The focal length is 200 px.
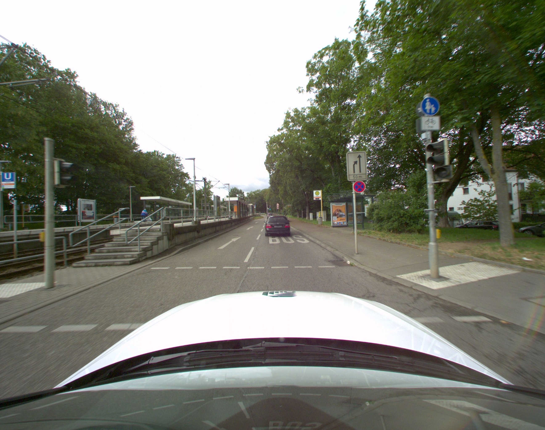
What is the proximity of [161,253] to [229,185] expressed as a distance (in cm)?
1588

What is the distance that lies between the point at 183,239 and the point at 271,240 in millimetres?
4676

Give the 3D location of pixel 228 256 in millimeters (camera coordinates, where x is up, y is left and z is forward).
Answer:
(-1570, 1781, 7584)

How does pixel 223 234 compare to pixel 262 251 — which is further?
pixel 223 234

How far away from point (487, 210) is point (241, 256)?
29.5m

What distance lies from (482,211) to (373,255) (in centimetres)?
2626

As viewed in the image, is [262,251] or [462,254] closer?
[462,254]

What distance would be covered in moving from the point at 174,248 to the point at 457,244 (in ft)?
37.8

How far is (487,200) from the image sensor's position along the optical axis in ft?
74.5

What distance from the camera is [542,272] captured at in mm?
4417

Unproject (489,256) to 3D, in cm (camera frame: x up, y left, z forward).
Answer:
(-118, -602, 576)

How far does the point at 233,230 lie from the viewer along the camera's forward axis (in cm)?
1932

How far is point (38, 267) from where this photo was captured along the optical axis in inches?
285

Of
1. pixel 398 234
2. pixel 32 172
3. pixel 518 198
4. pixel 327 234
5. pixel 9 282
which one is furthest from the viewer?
pixel 518 198

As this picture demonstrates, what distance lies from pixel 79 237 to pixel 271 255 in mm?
15763

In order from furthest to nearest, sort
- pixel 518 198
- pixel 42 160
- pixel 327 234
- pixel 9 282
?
pixel 518 198 > pixel 42 160 > pixel 327 234 > pixel 9 282

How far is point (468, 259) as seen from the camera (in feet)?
18.8

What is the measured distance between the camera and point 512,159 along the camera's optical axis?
1752 cm

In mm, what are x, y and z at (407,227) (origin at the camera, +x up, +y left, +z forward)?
(-736, -6868, 10701)

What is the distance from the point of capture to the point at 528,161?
14.7 meters

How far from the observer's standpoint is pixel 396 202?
1056 centimetres

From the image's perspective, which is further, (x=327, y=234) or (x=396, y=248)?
(x=327, y=234)

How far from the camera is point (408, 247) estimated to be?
7.60m
